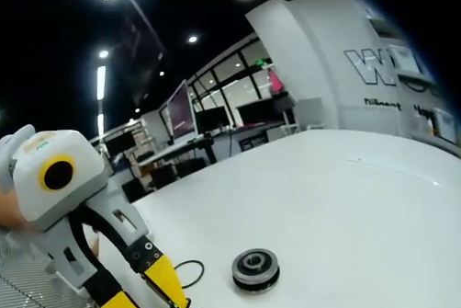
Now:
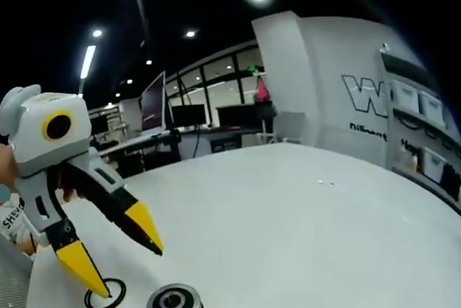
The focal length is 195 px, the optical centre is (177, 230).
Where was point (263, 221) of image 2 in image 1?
[306, 197]
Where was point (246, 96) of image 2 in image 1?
[262, 91]
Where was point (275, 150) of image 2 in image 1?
[298, 139]
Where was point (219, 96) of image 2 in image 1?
[236, 95]
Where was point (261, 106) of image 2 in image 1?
[278, 98]
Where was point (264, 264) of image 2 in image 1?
[315, 228]
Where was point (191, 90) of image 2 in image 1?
[208, 94]
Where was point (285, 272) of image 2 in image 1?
[334, 232]
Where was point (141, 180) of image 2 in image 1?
[187, 182]
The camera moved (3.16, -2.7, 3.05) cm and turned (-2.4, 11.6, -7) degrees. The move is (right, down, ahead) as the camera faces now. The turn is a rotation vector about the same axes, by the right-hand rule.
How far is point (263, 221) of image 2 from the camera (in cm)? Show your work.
In image 1: (306, 197)
Lens distortion: too large to triangulate
Depth ≈ 24.1 cm
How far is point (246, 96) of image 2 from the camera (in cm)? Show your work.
In image 1: (262, 91)
Lens distortion: too large to triangulate
Depth ≈ 218.4 cm
